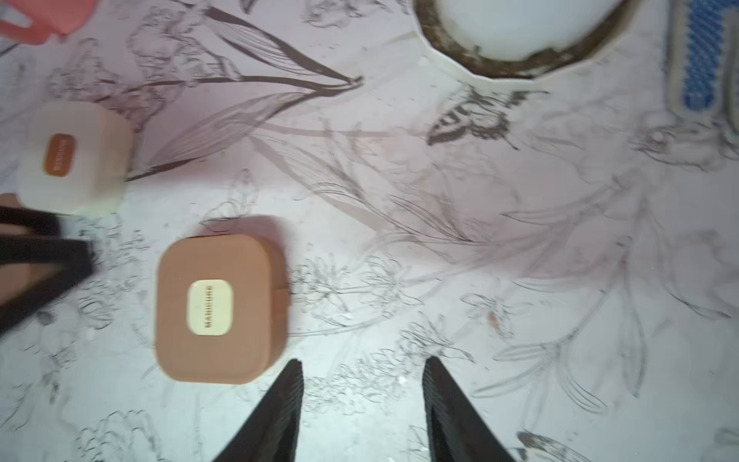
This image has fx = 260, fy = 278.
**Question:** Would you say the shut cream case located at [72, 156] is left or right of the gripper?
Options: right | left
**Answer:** left

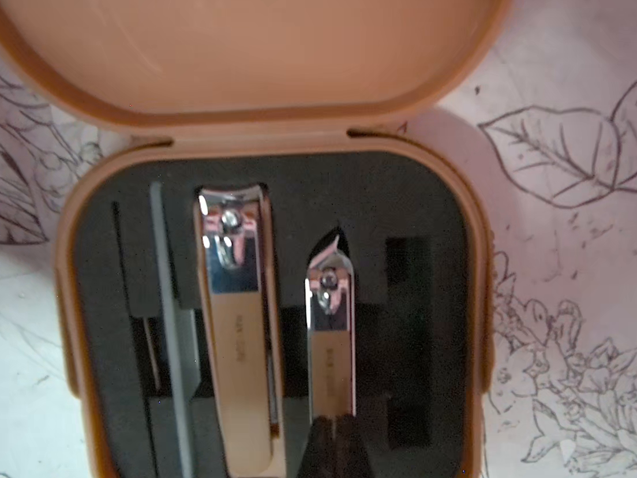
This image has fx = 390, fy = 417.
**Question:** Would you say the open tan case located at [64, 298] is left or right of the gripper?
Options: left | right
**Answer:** left

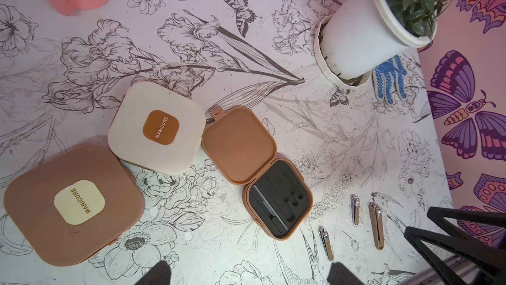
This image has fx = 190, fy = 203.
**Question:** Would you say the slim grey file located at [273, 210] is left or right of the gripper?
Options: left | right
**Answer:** right

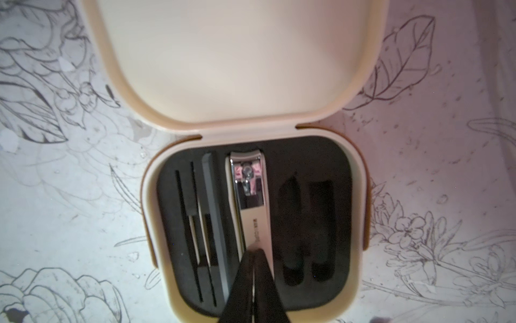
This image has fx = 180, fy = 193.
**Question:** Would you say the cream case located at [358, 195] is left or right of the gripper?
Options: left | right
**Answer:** right

